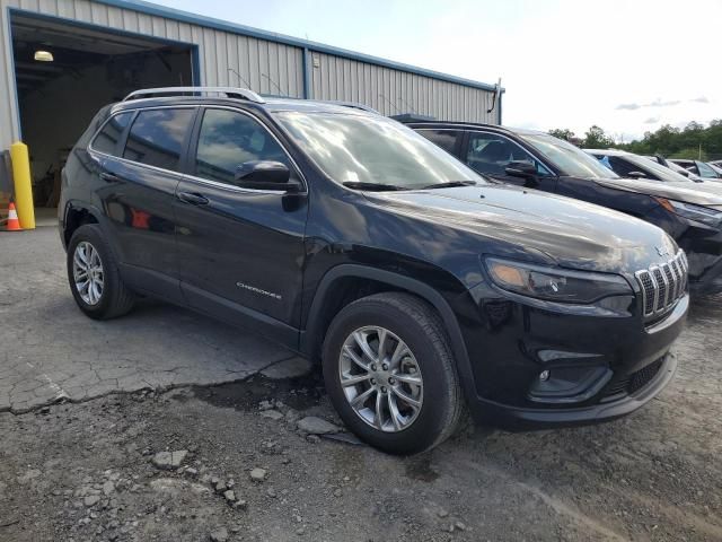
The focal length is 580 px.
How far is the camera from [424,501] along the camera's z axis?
2533mm

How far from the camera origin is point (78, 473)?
262cm

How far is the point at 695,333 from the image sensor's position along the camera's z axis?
4.92 m

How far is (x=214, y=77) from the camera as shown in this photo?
1330 centimetres

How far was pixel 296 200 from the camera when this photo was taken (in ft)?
10.5

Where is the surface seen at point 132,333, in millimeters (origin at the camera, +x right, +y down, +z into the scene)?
(-1742, 477, 4449)

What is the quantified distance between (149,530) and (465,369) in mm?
1439

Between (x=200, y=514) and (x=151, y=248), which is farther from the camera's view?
(x=151, y=248)

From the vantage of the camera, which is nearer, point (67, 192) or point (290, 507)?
point (290, 507)

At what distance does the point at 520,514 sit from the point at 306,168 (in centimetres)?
203

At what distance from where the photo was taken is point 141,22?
11875mm

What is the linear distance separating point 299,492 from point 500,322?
1.15m

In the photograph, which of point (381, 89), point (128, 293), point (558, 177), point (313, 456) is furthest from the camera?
point (381, 89)

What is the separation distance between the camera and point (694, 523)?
242 centimetres

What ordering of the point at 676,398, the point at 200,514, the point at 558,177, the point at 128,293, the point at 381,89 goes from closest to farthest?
the point at 200,514, the point at 676,398, the point at 128,293, the point at 558,177, the point at 381,89

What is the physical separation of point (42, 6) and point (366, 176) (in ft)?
33.2

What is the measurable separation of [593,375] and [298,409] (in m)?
1.64

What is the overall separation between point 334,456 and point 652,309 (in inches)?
64.6

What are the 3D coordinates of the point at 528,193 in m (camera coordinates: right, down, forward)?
(1.03, -0.47, 3.59)

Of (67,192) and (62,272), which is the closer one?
(67,192)

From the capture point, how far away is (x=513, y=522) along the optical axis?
2422 millimetres

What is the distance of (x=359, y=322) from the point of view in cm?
285

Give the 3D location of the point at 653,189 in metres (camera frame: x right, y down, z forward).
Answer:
(2.79, -0.78, 5.55)
